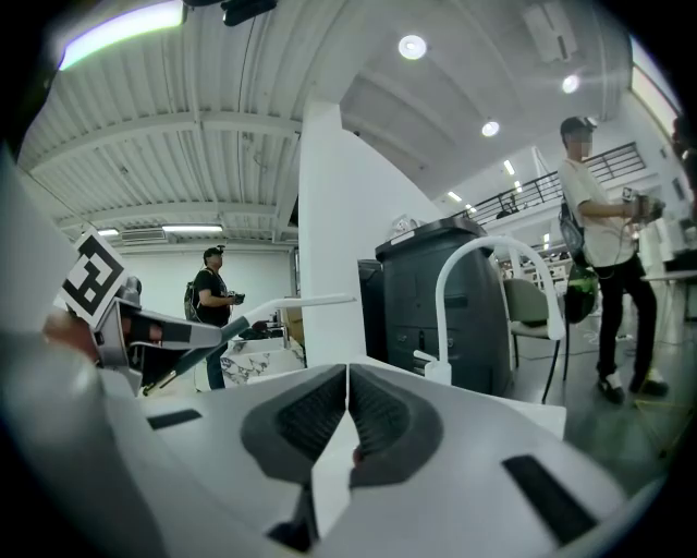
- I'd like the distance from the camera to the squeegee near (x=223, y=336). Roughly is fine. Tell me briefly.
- Estimated at 177 millimetres.
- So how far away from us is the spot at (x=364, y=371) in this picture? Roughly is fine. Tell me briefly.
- 92 millimetres, roughly.
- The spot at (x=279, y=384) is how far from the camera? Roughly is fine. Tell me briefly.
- 73 millimetres or so.
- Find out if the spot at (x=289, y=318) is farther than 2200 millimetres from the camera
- No
